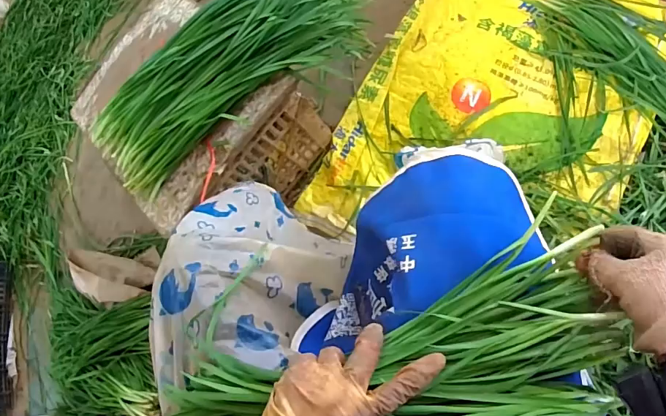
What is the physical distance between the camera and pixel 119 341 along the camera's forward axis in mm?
884

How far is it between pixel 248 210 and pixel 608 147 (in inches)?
25.00

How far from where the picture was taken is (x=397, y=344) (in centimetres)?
34.0

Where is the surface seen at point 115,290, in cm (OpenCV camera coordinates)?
(-49.2, 15.2, 90.4)

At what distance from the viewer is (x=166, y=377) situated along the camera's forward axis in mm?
392

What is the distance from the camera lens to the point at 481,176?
391mm

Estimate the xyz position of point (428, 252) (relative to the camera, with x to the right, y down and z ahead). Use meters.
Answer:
(0.081, 0.037, 0.374)

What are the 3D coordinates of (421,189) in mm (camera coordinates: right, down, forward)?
(80, -17, 408)

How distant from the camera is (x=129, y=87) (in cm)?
62.9

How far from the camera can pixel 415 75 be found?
0.878 metres

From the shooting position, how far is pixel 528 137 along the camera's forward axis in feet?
2.602

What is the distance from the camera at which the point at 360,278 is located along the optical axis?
1.708ft

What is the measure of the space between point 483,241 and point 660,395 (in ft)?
0.646

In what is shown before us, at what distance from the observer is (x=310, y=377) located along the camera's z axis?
309 mm
